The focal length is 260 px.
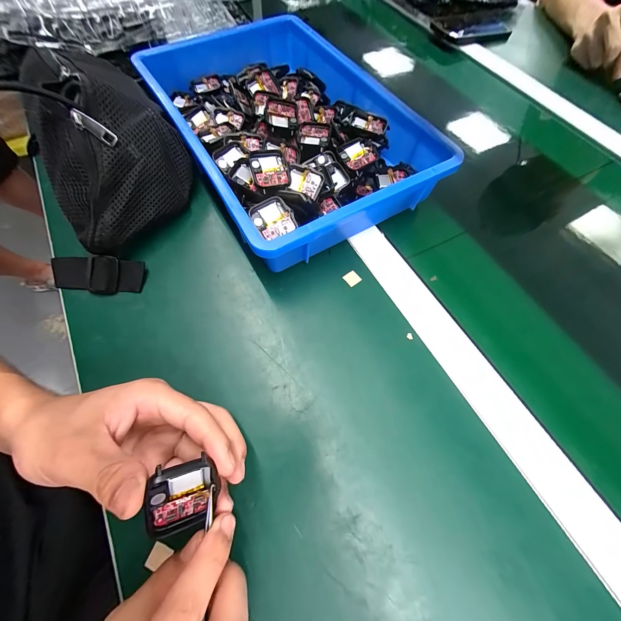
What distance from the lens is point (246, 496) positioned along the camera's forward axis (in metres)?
0.206

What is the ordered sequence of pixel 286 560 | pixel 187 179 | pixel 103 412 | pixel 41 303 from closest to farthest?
1. pixel 103 412
2. pixel 286 560
3. pixel 187 179
4. pixel 41 303

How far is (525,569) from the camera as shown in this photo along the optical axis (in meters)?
0.190

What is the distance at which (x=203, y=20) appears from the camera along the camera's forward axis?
16.90 inches

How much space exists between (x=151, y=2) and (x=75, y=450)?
1.623ft

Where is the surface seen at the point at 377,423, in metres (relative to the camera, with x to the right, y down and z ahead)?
(0.058, 0.098, 0.228)

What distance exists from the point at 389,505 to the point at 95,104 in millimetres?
428

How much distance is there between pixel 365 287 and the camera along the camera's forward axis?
284mm

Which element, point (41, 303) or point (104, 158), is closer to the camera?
point (104, 158)

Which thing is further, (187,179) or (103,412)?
(187,179)

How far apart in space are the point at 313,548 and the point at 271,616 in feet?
0.149

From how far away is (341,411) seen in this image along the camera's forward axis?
23.3 centimetres

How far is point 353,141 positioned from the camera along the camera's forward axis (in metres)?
0.298

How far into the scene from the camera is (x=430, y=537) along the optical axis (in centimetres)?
19.6

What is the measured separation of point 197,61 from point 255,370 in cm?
44.3

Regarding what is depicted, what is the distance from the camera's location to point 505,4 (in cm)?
59.8

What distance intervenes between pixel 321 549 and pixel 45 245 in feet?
5.428

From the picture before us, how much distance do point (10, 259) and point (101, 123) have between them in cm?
104.6

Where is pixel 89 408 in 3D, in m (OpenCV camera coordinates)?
(-0.142, 0.063, 0.170)

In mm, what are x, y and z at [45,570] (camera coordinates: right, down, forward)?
(-253, 249, 252)

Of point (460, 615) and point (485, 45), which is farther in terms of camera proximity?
point (485, 45)

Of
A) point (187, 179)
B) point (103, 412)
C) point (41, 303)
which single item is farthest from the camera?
point (41, 303)

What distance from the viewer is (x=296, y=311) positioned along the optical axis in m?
0.272
